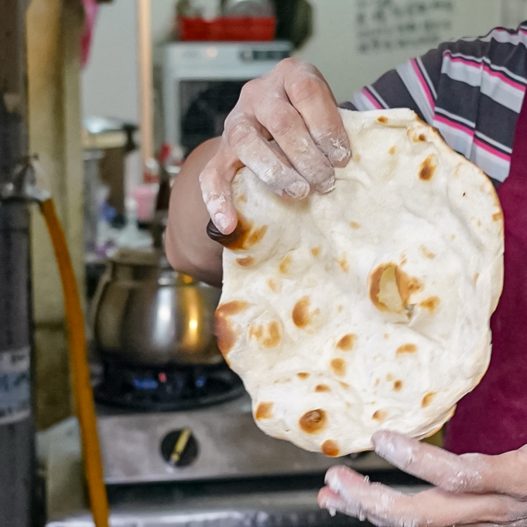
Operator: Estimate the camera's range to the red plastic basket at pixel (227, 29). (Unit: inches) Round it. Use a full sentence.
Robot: Looking through the camera, the red plastic basket at pixel (227, 29) is about 101 inches away.
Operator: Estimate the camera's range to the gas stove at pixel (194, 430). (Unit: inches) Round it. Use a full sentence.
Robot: Looking through the camera, the gas stove at pixel (194, 430) is about 60 inches away.
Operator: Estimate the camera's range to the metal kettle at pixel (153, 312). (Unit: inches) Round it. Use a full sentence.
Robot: Looking through the camera, the metal kettle at pixel (153, 312) is about 61 inches away.
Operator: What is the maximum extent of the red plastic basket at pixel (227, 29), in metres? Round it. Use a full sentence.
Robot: At full length, the red plastic basket at pixel (227, 29) measures close to 0.21 metres.
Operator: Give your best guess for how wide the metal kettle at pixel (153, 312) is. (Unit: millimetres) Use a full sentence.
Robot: The metal kettle at pixel (153, 312) is roughly 194 millimetres across.
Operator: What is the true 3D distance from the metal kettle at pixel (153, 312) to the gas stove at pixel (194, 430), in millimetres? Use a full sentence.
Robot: Going straight from the metal kettle at pixel (153, 312) to the gas stove at pixel (194, 430) covers 169 millimetres.
